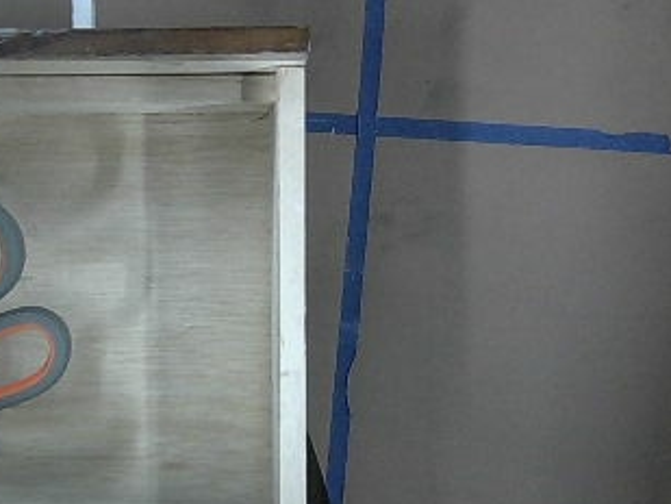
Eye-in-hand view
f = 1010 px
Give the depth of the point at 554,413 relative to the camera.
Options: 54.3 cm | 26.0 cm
54.3 cm
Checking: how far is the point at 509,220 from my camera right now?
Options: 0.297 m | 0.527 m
0.527 m
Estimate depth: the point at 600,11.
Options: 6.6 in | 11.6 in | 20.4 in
20.4 in
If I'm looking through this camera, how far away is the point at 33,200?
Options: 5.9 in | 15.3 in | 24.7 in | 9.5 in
15.3 in
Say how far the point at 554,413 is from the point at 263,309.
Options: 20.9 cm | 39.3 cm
20.9 cm
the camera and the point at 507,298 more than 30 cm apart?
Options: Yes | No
Yes
